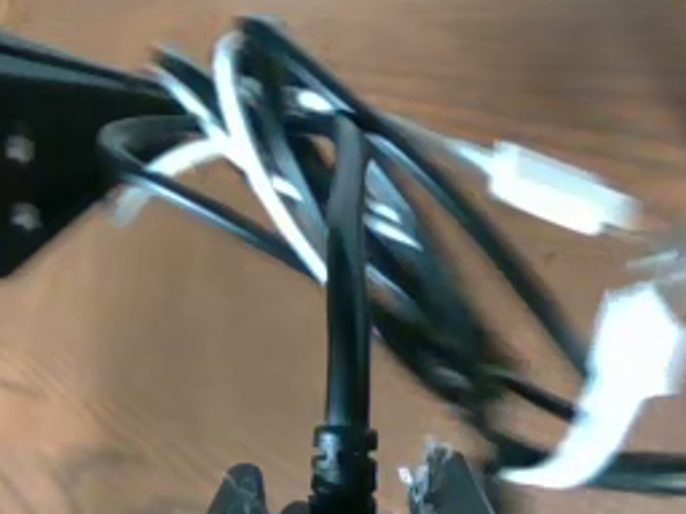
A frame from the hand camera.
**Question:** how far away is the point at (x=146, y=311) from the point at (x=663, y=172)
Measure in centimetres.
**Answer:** 34.9 centimetres

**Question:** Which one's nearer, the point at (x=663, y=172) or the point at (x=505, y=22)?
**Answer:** the point at (x=663, y=172)

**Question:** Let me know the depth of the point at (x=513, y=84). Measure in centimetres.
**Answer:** 42.7 centimetres

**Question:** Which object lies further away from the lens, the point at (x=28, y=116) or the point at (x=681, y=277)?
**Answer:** the point at (x=681, y=277)

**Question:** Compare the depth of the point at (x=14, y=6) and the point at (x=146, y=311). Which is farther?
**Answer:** the point at (x=14, y=6)

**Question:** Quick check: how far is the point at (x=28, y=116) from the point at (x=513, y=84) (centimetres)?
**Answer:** 26.1 centimetres

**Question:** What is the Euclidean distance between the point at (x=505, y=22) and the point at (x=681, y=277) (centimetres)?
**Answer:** 17.3 centimetres

